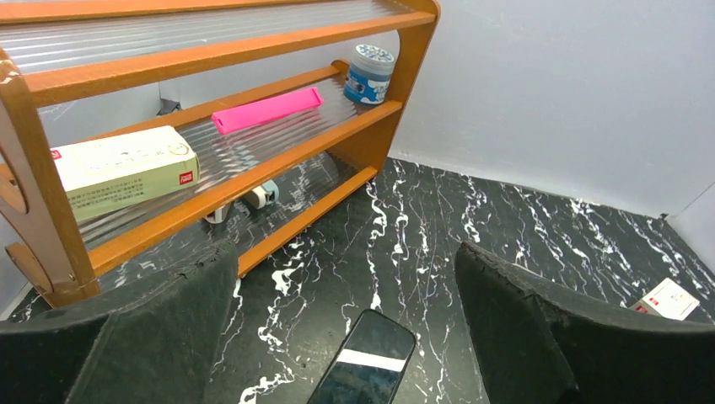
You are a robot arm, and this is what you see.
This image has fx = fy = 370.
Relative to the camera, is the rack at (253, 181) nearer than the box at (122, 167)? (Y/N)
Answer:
N
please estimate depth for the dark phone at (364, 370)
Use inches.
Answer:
15.9
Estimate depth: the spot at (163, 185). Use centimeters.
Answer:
30.8
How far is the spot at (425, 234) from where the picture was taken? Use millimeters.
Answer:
601
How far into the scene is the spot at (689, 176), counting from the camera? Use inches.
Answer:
31.3
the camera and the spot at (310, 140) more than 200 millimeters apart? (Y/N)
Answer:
Y
